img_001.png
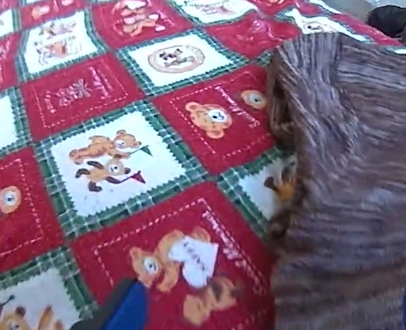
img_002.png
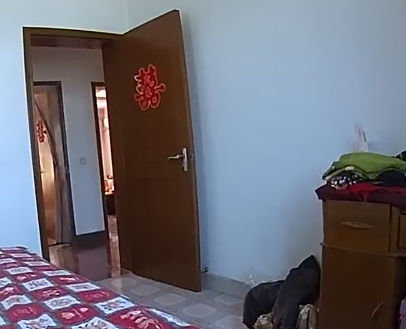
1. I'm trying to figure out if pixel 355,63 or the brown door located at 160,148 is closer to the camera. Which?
pixel 355,63
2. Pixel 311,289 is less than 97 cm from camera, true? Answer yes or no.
No
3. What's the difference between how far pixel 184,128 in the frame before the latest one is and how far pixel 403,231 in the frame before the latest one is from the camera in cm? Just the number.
10.8
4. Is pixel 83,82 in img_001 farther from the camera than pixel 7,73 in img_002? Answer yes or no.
No
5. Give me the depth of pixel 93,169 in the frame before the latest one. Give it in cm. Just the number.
24.4
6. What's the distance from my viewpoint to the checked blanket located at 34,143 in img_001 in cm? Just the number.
26.6
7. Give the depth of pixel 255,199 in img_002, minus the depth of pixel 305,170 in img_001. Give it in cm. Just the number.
217.0
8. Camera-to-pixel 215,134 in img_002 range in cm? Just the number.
258.4
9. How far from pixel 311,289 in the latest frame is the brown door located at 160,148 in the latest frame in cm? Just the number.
152.6
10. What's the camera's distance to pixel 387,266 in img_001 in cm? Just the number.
15.5
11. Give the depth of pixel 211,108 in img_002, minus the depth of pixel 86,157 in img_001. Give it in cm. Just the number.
235.1
